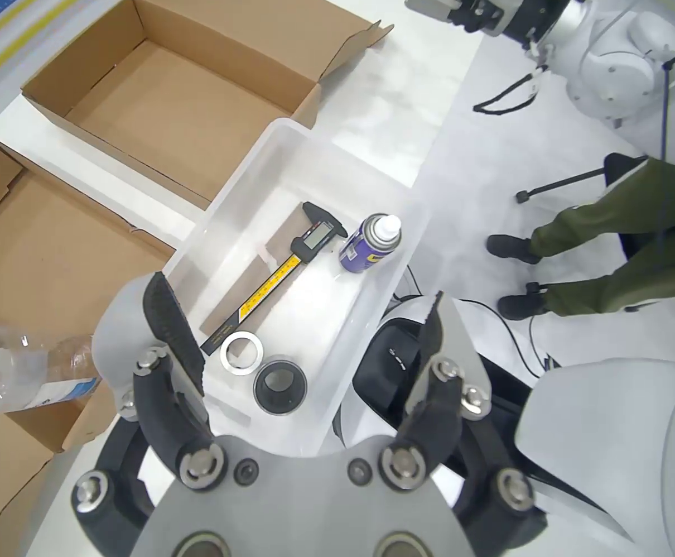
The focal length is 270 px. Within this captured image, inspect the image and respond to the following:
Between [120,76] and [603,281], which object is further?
[603,281]

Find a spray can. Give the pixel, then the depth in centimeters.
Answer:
[368, 247], 27.6 centimeters

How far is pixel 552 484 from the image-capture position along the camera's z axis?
0.353 meters

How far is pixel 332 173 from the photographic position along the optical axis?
1.067ft

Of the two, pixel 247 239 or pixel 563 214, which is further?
pixel 563 214

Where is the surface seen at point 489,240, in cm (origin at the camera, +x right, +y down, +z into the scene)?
(70.6, -17.5, 129.3)

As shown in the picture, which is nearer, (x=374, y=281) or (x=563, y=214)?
(x=374, y=281)

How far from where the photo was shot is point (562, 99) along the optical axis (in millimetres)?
1702

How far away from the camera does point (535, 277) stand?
1317mm

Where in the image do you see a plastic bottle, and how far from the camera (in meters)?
[25, 371], 0.161 meters

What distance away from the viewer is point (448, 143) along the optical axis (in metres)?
1.422

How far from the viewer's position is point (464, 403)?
85mm

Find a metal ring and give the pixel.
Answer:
(244,353)

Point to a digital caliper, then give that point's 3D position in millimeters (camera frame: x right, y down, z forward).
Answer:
[285, 270], at (-65, -9, 335)

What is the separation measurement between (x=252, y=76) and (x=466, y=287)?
45.65 inches

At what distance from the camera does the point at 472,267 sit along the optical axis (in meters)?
1.267

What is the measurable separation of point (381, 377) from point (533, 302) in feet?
2.586

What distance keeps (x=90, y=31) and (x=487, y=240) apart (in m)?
1.460

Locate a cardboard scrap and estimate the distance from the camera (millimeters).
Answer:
(279, 241), 352 millimeters

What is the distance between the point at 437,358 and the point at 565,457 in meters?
0.382

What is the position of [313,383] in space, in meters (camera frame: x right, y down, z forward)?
(-0.029, 0.128, 0.320)

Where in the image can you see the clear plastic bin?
(226, 194)

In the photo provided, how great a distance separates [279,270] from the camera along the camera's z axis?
33.3 centimetres
